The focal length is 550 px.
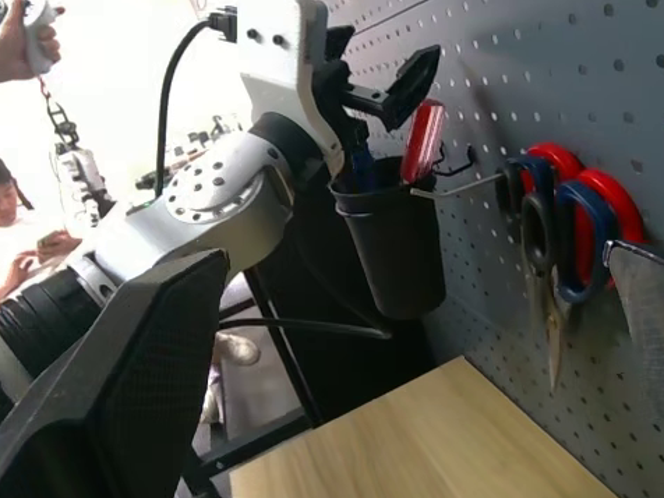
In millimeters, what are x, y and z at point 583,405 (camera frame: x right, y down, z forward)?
(183, 114, 394)

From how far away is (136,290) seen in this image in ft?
0.27

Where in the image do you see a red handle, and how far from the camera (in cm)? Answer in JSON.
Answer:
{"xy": [421, 141], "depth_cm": 37.9}

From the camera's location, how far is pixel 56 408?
6.4cm

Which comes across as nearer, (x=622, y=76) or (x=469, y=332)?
(x=622, y=76)

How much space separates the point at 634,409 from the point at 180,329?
334 millimetres

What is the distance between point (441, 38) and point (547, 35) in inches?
4.64

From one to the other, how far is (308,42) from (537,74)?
0.402ft

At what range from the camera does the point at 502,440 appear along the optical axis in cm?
49.9

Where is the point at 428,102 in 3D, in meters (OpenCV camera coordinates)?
(0.068, -0.102, 0.375)

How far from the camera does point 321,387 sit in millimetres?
789

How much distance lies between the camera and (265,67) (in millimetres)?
292

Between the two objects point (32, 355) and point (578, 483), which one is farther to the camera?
point (578, 483)

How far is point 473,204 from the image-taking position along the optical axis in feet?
1.41

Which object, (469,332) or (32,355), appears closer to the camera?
(32,355)

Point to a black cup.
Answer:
[391, 239]

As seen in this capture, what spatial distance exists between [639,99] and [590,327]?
0.16 meters

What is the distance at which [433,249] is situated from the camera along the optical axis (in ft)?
1.37

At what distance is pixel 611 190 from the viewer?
0.25 meters
